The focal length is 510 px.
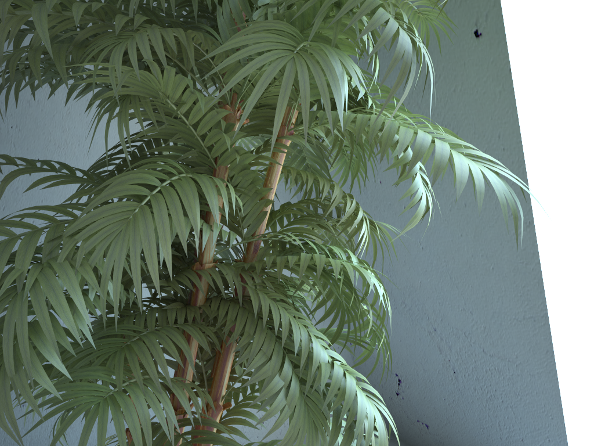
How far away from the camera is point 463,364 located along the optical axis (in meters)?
2.06

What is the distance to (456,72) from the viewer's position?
146cm

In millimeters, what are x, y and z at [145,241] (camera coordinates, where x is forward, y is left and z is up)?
(598, 176, -21)

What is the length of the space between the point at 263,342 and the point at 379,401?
19 cm

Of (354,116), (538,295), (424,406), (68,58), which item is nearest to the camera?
(354,116)

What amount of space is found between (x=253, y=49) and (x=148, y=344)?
41 cm

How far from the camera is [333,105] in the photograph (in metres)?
1.04

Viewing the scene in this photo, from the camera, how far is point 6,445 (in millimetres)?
1716

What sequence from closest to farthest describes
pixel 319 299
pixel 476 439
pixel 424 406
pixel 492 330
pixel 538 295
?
pixel 319 299, pixel 538 295, pixel 492 330, pixel 476 439, pixel 424 406

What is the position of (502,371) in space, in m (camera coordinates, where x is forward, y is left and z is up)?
(1.91, -0.76, -0.55)

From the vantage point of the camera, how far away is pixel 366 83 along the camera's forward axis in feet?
3.70

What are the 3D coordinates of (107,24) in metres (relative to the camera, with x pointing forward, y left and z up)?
(0.68, 0.25, 0.26)

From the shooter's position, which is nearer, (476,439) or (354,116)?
(354,116)

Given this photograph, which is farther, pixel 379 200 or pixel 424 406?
pixel 424 406

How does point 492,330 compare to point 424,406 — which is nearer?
point 492,330

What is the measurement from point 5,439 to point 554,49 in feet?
6.91

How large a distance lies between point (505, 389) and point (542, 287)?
1.85 ft

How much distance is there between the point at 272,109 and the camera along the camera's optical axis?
1.00 m

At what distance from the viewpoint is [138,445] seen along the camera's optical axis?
58cm

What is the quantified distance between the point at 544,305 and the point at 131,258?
143 centimetres

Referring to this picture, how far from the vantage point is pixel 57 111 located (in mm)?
1699

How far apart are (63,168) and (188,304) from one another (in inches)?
12.1

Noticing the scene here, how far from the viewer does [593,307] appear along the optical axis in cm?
185
